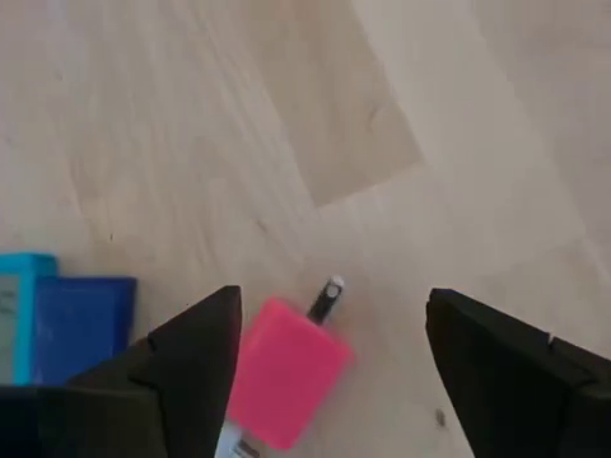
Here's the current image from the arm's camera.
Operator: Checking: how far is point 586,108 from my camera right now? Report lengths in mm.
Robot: 166 millimetres
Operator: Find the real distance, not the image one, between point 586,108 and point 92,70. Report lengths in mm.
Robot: 209 millimetres
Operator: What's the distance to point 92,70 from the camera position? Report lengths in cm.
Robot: 17.9 centimetres
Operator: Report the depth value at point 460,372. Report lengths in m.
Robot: 0.087 metres
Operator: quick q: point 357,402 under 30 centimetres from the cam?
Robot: yes
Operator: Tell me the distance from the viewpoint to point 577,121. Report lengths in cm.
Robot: 16.5 centimetres
